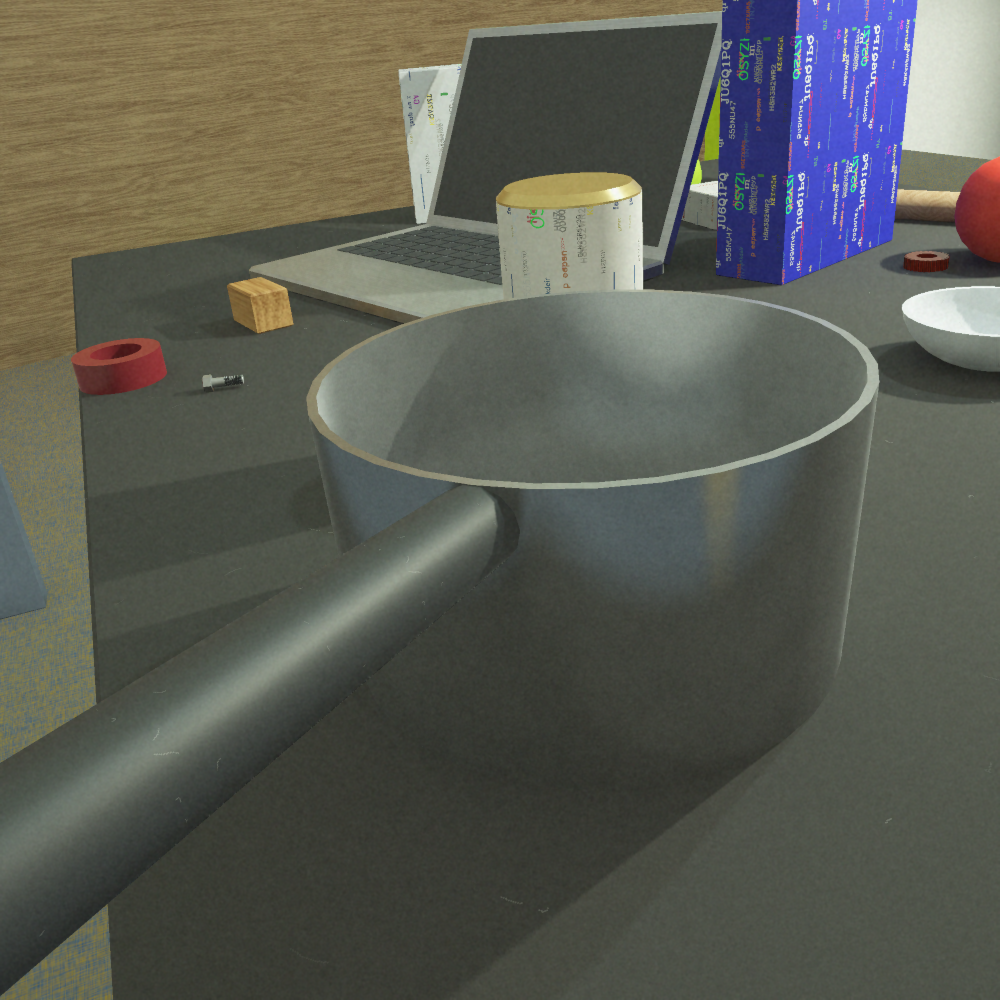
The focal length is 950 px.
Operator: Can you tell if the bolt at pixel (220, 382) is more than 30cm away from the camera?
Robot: Yes
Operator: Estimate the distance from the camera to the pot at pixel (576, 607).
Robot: About 23.5cm
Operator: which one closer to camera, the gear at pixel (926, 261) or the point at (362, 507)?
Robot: The point at (362, 507)
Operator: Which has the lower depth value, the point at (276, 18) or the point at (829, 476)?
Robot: The point at (829, 476)
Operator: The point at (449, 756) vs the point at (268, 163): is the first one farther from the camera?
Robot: No
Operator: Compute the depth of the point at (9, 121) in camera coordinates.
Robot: About 317.8cm
